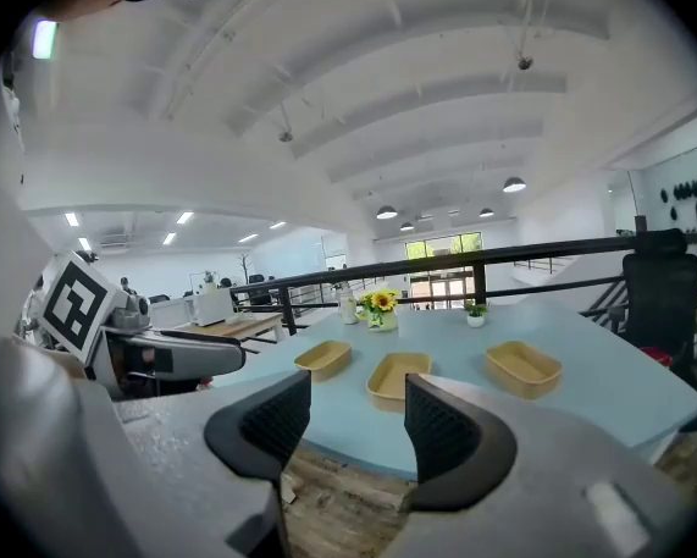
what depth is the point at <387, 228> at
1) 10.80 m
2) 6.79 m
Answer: 2
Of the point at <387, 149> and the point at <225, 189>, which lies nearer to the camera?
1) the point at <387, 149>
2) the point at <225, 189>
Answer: 2
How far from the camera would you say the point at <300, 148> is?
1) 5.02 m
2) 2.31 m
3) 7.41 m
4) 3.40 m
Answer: 4
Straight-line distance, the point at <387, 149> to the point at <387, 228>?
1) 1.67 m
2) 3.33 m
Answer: 2
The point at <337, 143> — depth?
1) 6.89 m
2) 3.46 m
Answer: 2
